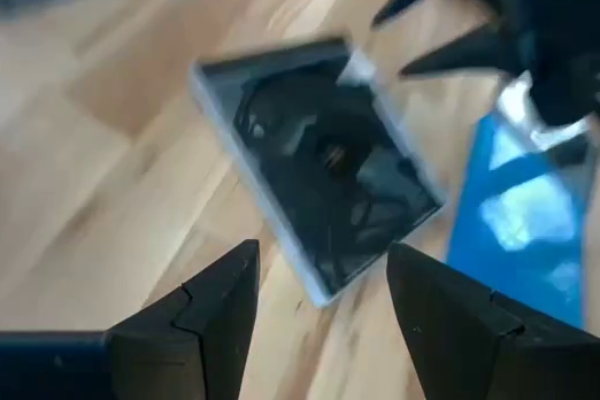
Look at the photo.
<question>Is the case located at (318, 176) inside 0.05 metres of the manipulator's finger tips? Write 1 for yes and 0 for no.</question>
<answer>0</answer>
